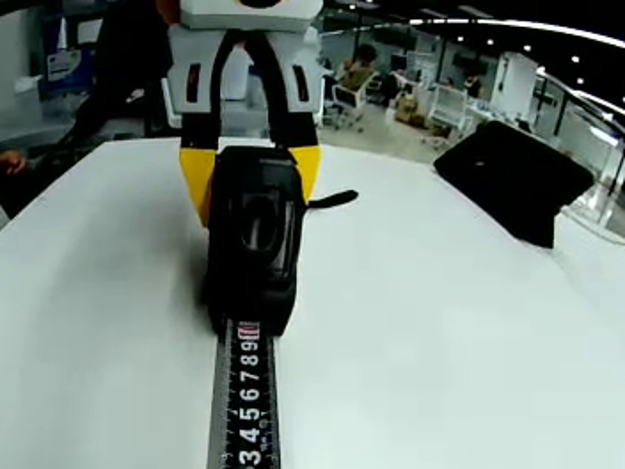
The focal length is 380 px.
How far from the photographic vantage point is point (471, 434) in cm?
16.0

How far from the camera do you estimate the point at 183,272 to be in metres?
0.235

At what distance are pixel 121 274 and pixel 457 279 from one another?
253 millimetres

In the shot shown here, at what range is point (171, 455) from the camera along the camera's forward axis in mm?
123

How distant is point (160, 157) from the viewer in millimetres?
453

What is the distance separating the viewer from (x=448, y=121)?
473.3cm

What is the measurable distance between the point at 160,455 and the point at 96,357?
2.64 inches

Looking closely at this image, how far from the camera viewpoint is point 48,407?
0.413ft

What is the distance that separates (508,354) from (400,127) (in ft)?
16.409

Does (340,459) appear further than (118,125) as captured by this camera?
No

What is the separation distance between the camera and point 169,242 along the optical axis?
26.7 centimetres

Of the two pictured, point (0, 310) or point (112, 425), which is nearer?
point (112, 425)

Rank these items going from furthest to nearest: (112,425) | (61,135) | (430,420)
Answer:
(61,135) → (430,420) → (112,425)

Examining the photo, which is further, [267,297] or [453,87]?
[453,87]

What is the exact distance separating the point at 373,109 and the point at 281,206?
5506mm

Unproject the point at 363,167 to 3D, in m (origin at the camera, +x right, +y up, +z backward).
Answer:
(0.071, 0.094, -0.517)

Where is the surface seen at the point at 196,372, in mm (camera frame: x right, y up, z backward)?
(-55, -65, -164)

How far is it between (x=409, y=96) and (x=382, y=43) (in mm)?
1017

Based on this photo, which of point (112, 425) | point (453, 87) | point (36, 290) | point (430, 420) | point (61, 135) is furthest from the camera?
point (453, 87)

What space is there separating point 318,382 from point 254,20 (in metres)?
0.211

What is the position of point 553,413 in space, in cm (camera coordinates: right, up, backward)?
(15.7, -9.6, -18.2)

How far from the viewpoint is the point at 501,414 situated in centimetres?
17.5

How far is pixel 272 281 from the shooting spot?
0.596ft
